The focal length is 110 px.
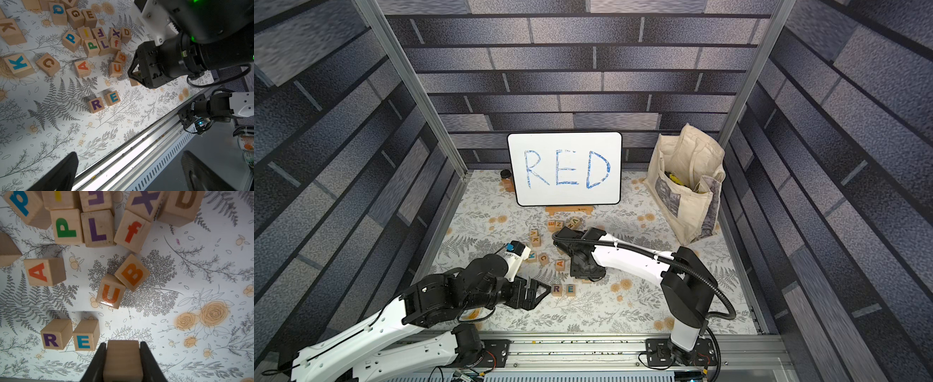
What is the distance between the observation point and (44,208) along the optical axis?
0.105 meters

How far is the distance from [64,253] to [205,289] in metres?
0.200

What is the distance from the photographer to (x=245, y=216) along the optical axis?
0.428 ft

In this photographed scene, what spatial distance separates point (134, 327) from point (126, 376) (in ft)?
0.332

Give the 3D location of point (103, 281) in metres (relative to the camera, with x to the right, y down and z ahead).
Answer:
(-0.027, -0.006, 0.120)

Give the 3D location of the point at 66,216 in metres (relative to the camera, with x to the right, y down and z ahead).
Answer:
(-0.060, -0.064, 0.102)

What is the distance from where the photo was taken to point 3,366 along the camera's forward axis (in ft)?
0.642

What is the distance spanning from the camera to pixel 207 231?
0.442 feet

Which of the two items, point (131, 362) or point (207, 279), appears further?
point (207, 279)

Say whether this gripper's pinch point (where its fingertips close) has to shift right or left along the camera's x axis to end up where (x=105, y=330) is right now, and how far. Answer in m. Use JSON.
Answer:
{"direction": "left", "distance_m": 0.032}

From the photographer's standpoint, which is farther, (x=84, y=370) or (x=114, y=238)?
(x=84, y=370)

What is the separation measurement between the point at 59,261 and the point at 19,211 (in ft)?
0.179

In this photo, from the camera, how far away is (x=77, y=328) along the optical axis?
0.147 metres

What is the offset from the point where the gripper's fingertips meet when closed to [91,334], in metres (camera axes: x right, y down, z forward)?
(-0.045, 0.009, 0.046)

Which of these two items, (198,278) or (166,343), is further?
(166,343)

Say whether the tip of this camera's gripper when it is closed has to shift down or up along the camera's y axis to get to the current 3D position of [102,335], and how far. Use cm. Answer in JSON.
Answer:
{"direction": "down", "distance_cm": 2.5}

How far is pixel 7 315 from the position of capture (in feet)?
0.542

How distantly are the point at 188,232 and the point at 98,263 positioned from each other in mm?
118

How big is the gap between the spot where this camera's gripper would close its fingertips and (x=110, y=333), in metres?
0.087

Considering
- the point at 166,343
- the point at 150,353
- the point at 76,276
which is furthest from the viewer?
the point at 166,343

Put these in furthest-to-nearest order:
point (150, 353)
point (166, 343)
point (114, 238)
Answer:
point (166, 343) → point (114, 238) → point (150, 353)

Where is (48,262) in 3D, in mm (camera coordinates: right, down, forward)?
(-88, -25, 114)

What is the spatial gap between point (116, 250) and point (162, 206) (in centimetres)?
6.6

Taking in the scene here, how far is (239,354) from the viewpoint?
18.6cm

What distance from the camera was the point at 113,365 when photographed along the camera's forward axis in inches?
3.11

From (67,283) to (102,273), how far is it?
55mm

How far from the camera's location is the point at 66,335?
153mm
